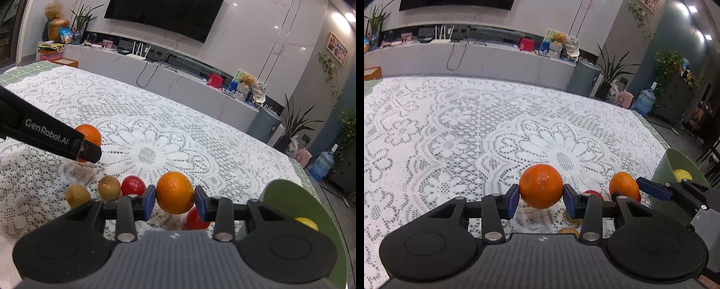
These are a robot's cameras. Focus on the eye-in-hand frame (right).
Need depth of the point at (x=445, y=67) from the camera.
Around 123.3 cm.
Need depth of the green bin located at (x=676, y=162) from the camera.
Around 27.7 cm.
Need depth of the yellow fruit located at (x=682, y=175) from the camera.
Around 24.6 cm.
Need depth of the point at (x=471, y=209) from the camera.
Around 9.1 cm.
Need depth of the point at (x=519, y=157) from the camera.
Around 24.1 cm.
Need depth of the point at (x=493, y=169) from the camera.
Around 20.7 cm.
